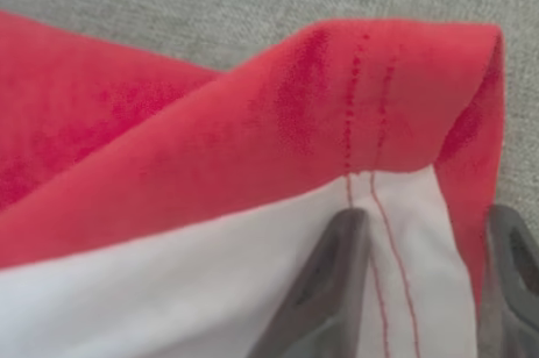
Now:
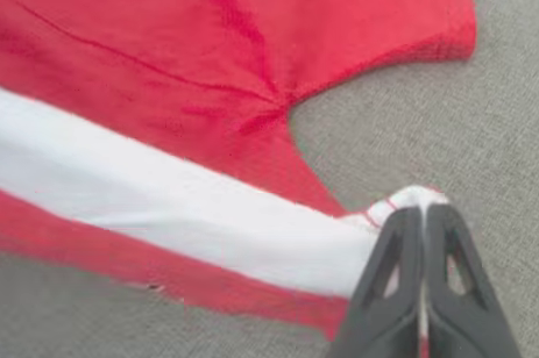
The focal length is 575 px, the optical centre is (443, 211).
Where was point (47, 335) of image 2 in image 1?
out of view
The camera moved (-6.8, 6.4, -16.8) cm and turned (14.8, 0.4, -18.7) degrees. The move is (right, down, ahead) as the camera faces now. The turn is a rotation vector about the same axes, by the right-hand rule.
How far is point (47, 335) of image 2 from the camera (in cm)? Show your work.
Match in image 1: out of view, so can't triangulate
Depth ≈ 20.9 cm
